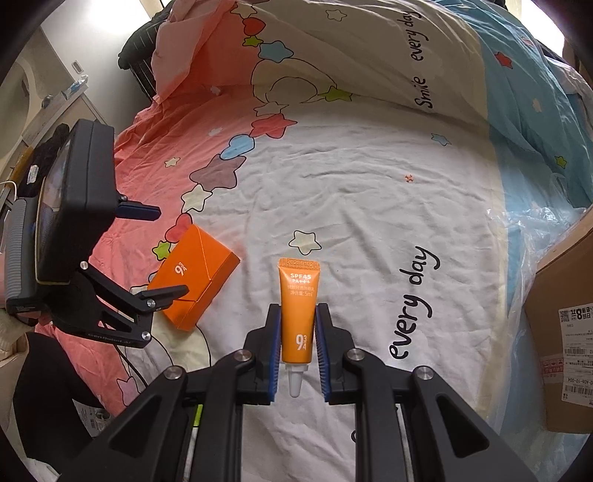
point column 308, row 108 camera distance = 35 cm.
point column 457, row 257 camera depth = 20 cm.
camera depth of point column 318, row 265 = 13 cm.
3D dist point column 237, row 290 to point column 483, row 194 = 34 cm.
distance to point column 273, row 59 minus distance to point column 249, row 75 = -5 cm.
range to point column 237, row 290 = 23 cm.
